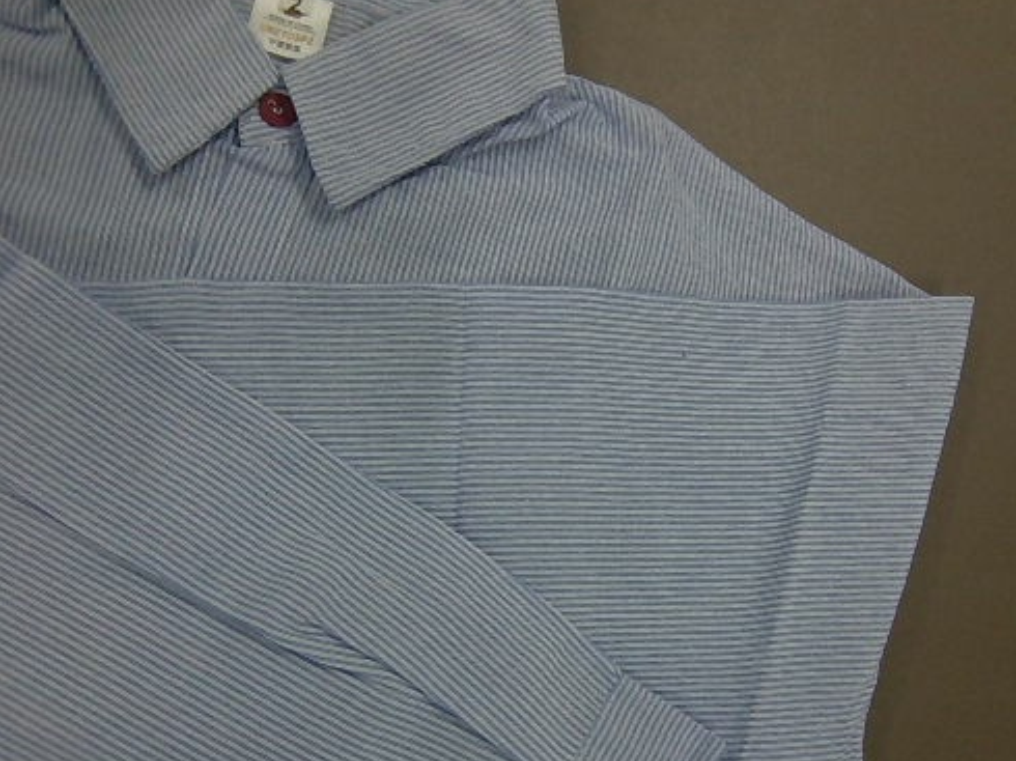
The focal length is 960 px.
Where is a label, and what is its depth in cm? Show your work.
Position in the image: (291, 17)
Opposite edges: (251, 13), (325, 32)
Apparent size = sqrt((325 - 251)^2 + (32 - 13)^2) = 76 px
Actual size ≈ 2.6 cm
Distance = focal length * actual size / apparent size = 960 * 2.6 / 76 = 32.8 cm
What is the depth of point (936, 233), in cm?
38.6
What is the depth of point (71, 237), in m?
0.311
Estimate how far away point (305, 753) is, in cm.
29.2
